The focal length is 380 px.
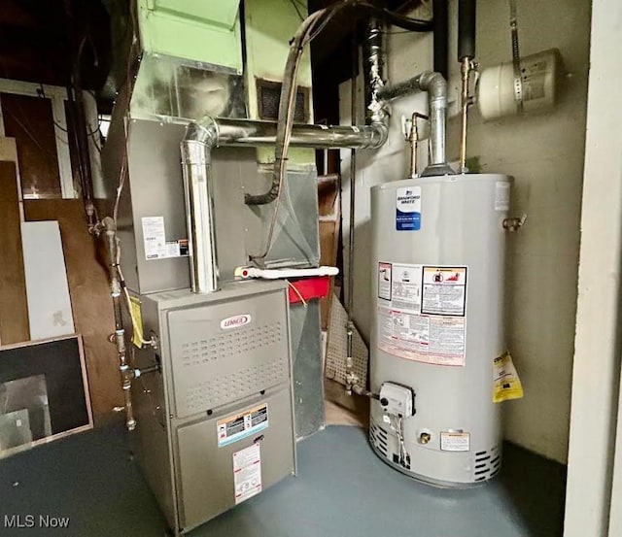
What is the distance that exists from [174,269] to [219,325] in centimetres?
34

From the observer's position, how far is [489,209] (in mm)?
1493

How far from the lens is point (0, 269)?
2.12 meters

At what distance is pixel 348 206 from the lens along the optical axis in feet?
8.98

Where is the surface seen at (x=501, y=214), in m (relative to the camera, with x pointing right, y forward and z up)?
(0.76, 1.53, 0.22)

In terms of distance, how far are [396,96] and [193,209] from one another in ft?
4.20

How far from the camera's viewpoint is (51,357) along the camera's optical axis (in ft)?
7.07

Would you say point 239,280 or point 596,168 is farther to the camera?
point 239,280

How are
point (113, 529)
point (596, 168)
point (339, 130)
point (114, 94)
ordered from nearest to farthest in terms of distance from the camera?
point (596, 168) → point (113, 529) → point (339, 130) → point (114, 94)

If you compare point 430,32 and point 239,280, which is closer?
point 239,280

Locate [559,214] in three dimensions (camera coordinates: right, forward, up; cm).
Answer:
(108, 165, 24)

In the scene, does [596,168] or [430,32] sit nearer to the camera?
[596,168]

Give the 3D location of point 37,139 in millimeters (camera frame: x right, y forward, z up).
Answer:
(-1768, 2453, 835)

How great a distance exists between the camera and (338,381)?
267cm

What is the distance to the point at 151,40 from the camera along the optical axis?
144 centimetres

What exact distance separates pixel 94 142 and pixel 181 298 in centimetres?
193

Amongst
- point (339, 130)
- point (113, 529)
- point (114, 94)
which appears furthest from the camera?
point (114, 94)

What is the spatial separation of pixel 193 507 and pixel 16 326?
151 cm

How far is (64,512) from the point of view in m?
1.60

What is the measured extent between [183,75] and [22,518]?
1.96 meters

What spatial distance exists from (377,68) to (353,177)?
2.06ft

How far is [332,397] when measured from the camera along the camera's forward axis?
2.49 m

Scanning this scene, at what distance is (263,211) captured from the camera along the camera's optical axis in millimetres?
1846
